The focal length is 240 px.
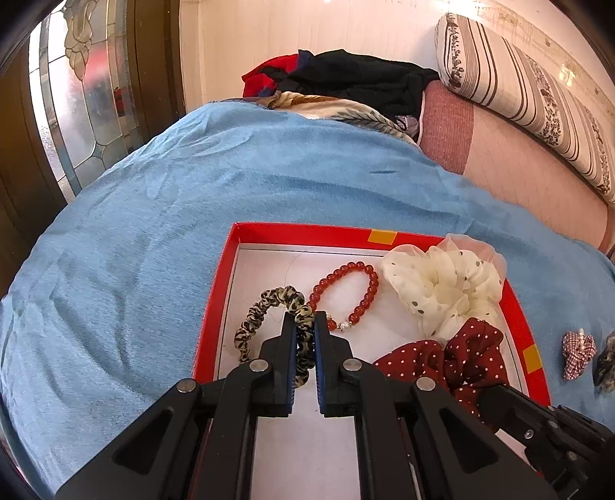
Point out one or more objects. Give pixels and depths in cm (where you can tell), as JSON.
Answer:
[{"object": "red bead bracelet", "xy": [346, 296]}, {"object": "red-rimmed tray", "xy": [215, 307], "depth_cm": 14.1}, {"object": "cream dotted scrunchie", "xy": [441, 284], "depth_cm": 15.4}, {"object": "leopard-print scrunchie", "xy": [268, 327], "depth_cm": 15.5}, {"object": "checked scrunchie", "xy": [579, 352]}]

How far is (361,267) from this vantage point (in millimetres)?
191

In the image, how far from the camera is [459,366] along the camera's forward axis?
0.317 ft

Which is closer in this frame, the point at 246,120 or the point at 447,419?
the point at 447,419

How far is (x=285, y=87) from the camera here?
47.2cm

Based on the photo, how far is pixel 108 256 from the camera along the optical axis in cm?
18.1

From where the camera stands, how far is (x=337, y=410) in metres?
0.065

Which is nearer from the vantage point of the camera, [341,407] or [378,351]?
[341,407]

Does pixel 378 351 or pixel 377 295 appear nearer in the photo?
pixel 378 351

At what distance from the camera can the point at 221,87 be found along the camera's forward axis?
0.725 meters

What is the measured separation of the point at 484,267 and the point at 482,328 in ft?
0.270

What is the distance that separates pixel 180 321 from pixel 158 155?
32.7 centimetres

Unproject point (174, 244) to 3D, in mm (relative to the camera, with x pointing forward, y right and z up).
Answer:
(201, -125, 13)

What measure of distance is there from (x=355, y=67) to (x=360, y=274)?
54.8 cm

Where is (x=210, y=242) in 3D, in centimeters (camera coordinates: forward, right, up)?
(20.6, -8.8, 1.4)

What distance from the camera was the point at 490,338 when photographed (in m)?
0.096

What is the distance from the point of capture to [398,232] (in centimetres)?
19.4

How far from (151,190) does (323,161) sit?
0.247 metres
